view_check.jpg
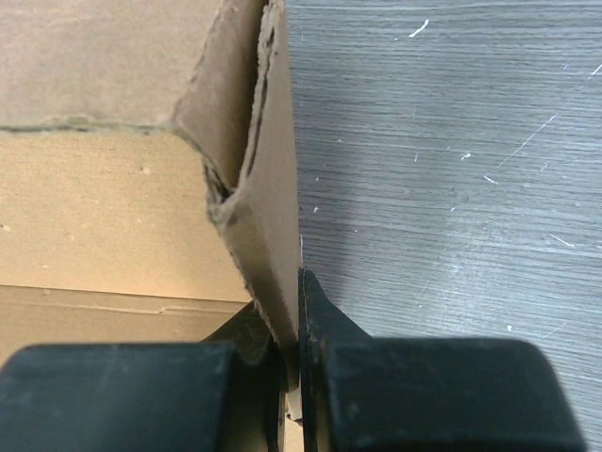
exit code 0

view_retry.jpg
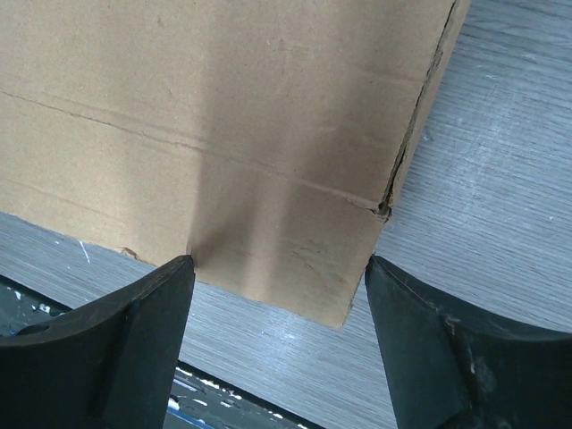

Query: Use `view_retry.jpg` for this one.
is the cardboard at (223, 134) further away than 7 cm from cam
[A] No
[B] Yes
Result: B
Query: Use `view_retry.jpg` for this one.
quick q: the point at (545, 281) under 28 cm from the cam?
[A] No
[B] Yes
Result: B
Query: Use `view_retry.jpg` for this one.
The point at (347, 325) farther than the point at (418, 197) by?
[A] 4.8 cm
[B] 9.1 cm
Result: A
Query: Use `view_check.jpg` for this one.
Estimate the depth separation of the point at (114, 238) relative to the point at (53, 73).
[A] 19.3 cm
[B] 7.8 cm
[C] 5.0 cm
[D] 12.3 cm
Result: D
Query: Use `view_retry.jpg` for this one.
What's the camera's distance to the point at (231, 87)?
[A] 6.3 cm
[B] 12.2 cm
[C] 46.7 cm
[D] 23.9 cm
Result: B
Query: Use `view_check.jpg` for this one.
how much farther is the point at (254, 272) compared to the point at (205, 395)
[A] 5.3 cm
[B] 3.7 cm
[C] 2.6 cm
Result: B
